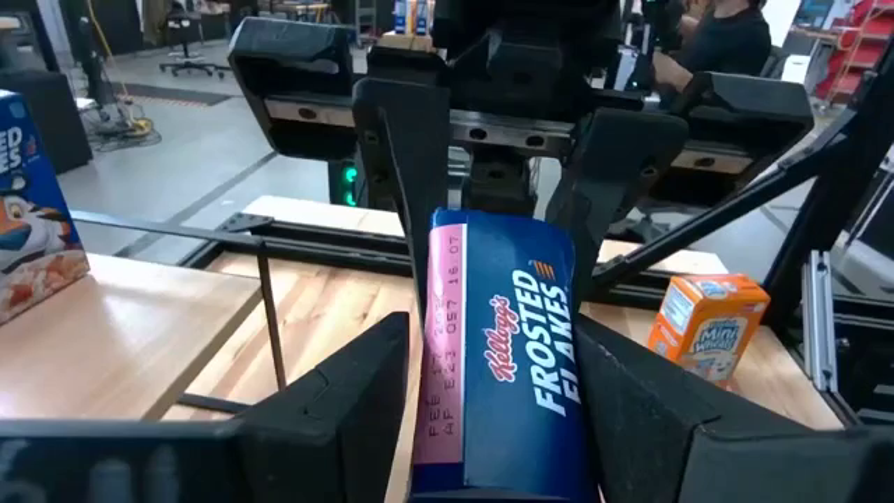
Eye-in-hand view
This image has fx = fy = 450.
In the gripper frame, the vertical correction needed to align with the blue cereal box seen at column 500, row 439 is 0.5 cm down.
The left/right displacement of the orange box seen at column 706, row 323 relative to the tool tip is 21.9 cm right.
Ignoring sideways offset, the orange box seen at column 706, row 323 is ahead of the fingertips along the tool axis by 26.3 cm.
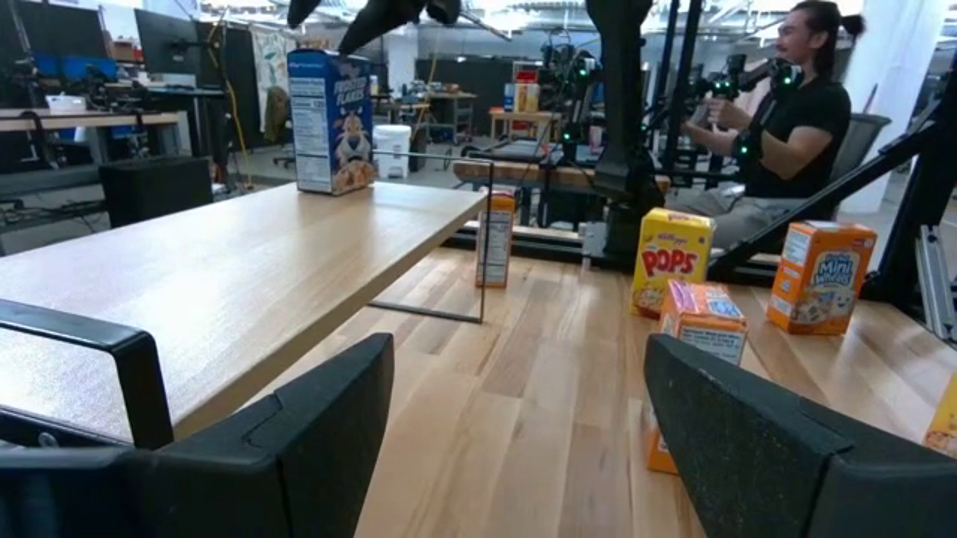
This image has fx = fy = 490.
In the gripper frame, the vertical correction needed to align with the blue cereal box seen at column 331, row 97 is 5.6 cm up.
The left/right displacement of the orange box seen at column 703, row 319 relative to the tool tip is 12.6 cm right.
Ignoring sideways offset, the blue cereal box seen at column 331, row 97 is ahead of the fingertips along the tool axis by 34.6 cm.
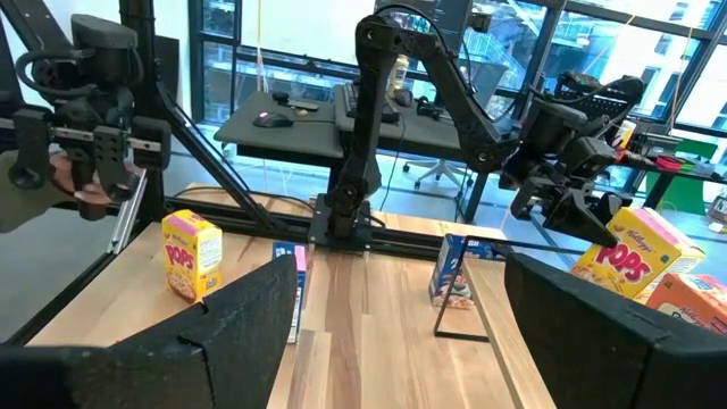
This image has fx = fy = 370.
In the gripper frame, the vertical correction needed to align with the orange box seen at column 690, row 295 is 11.7 cm down.
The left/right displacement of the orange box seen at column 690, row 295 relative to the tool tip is 24.8 cm right.
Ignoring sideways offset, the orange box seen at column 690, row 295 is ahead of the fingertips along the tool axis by 15.5 cm.
